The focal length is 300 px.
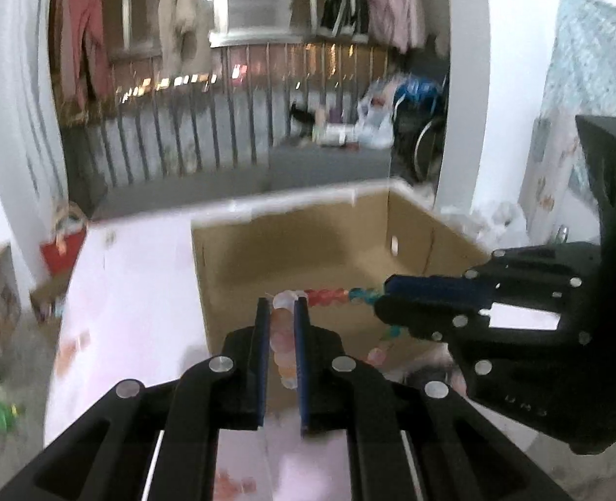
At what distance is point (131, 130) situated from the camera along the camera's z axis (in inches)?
74.56

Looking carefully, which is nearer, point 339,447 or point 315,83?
point 339,447

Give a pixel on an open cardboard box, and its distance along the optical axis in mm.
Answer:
(305, 260), 447 mm

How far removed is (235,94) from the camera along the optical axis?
202.6 centimetres

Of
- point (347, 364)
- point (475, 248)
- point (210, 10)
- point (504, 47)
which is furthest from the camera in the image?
point (210, 10)

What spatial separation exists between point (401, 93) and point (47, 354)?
2185 millimetres

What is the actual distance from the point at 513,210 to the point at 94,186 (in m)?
2.731

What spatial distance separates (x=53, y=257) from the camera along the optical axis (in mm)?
951

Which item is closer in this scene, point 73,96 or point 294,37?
point 73,96

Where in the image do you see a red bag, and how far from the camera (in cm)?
(60, 250), 95.5 cm

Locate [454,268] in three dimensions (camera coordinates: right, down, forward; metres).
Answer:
(0.184, 0.024, 0.345)

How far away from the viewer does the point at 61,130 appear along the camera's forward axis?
63.02 inches

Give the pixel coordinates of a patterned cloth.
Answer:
[599,83]

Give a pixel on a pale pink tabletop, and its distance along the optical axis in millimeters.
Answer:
(134, 294), 400 millimeters

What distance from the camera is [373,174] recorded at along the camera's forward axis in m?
1.251

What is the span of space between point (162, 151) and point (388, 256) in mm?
2175

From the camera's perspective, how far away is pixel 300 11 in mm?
1910

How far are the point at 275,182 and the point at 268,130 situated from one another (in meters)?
1.088

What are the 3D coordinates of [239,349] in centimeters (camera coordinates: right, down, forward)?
(-2.1, 3.2, 9.2)

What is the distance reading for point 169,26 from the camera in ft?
3.710

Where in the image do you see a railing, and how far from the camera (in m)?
[193,142], 2.117 m

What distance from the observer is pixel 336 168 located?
1270 mm
